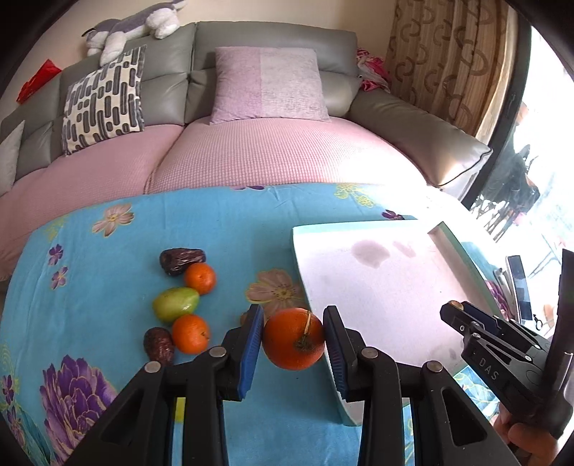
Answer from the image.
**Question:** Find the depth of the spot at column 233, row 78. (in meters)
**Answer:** 0.550 m.

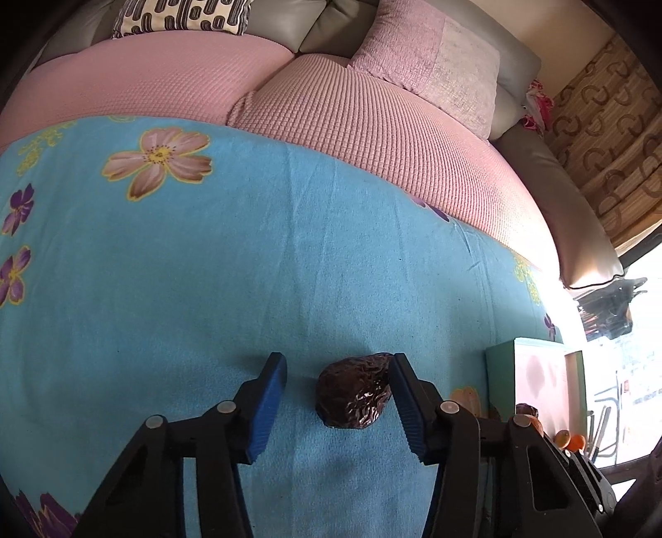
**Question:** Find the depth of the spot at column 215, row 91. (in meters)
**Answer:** 0.222 m.

